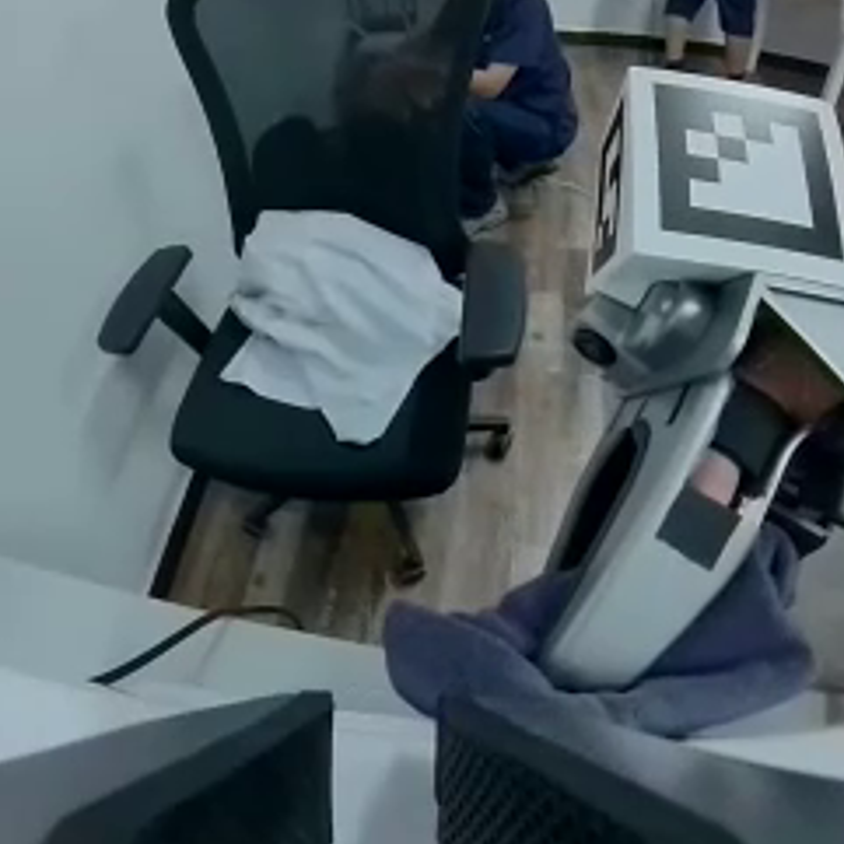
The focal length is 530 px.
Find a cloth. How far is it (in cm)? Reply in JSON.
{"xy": [351, 306], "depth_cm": 88.2}
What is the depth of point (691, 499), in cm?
12.5
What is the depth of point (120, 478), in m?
1.005
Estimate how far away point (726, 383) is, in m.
0.121
